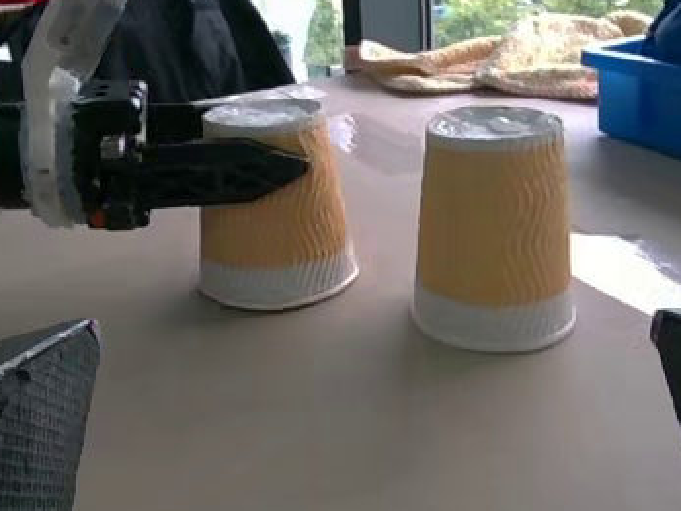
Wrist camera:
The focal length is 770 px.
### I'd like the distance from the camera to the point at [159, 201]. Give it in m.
0.337

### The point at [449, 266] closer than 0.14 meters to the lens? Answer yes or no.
no

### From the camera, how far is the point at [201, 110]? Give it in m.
0.374

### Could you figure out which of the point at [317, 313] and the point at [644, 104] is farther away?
point at [644, 104]

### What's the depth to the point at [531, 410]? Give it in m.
0.272

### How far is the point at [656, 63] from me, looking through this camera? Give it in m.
0.502

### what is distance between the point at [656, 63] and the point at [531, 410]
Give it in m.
0.320

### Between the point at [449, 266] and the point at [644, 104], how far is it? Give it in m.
0.284

